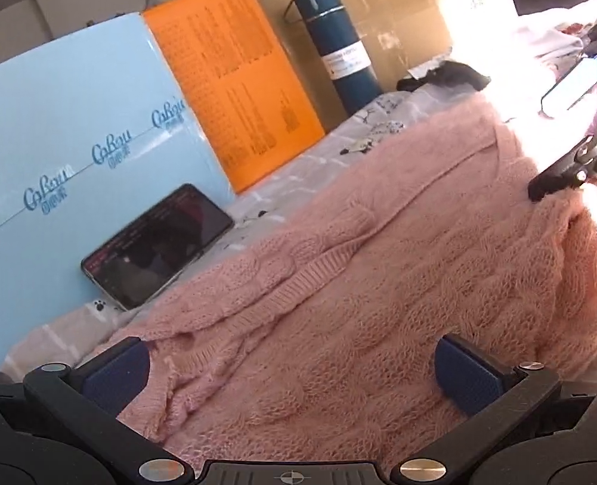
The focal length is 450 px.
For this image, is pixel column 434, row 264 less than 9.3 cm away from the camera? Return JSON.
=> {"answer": false}
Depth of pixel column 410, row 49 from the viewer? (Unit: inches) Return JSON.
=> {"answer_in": 29.7}
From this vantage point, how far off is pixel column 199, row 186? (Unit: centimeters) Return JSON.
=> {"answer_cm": 51.4}
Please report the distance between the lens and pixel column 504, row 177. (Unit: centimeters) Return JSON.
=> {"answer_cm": 24.6}
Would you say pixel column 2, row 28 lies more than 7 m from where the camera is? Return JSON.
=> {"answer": false}
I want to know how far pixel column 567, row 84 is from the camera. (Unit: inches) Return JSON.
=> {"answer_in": 9.9}
